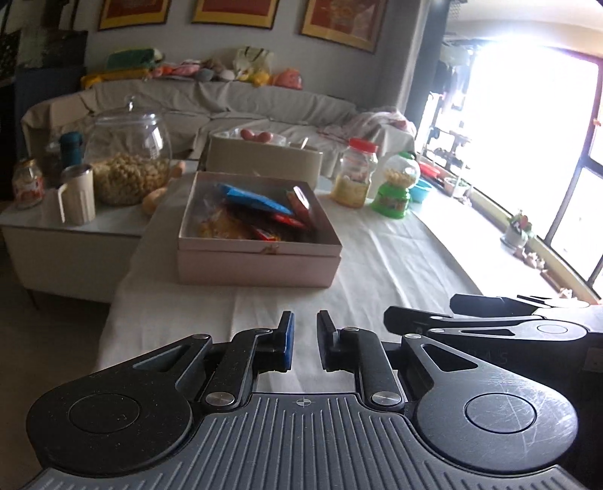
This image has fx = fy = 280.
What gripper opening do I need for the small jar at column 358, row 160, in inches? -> Approx. 3 in.
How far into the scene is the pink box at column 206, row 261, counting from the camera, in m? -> Approx. 0.31 m.
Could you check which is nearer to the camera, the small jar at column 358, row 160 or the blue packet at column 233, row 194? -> The blue packet.
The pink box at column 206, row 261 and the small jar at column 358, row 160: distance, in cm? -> Approx. 40 cm.
